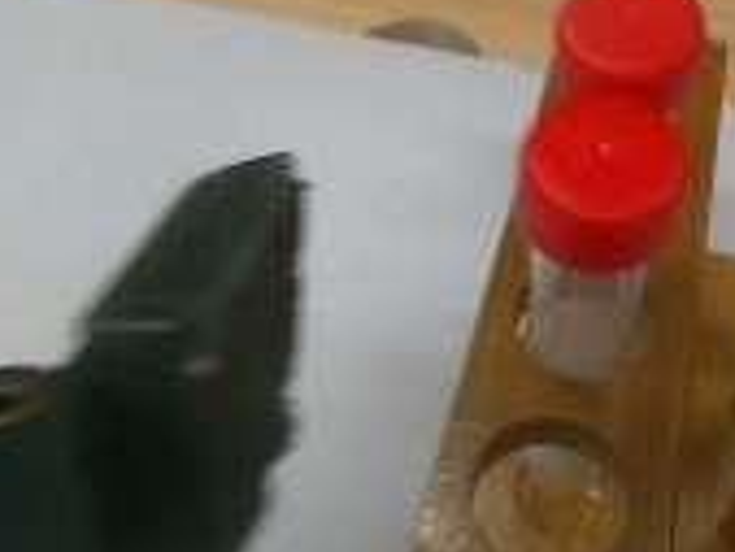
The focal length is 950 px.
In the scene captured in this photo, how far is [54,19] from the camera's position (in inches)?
13.72

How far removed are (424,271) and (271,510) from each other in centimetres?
7.6

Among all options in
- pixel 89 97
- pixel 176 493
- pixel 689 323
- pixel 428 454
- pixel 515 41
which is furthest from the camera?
pixel 515 41

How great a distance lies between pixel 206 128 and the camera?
12.11 inches

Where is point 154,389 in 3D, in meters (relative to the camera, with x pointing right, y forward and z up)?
(-0.014, 0.067, -0.007)

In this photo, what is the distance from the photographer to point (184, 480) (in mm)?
70

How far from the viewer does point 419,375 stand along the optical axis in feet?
0.808

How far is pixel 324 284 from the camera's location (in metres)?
0.267

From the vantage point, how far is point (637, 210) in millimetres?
107

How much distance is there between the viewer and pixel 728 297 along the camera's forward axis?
229 millimetres

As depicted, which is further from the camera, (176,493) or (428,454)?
(428,454)

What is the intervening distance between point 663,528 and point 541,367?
2.9 cm

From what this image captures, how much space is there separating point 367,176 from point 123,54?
0.352ft

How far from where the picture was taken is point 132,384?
6.7cm

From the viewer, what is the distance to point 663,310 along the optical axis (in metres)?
0.151

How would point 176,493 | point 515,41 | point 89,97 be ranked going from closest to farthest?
point 176,493 < point 89,97 < point 515,41

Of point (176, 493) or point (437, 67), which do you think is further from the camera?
point (437, 67)

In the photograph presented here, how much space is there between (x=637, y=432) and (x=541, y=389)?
0.050 ft

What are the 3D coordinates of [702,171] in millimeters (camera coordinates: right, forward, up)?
(61, 167, 19)

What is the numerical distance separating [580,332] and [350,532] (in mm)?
111

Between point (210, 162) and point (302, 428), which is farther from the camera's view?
point (210, 162)

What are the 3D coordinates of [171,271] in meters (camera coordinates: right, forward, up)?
(-0.015, 0.073, 0.001)
